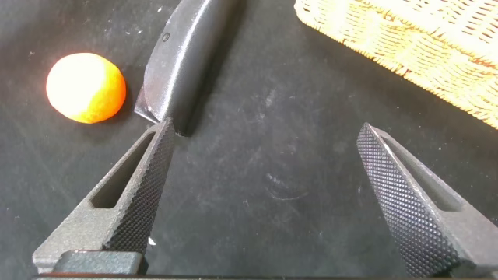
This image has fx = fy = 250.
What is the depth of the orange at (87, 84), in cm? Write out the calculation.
True size ≈ 7.3 cm
Opposite edges: (71, 118), (101, 57)
Size in pixels = √((101 - 71)² + (118 - 57)²) = 68 px
Distance = focal length × true size / size in pixels = 250 × 7.3 / 68 = 26.8 cm
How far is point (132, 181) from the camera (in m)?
0.10
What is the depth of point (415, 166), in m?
0.09
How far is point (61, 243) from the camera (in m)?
0.07
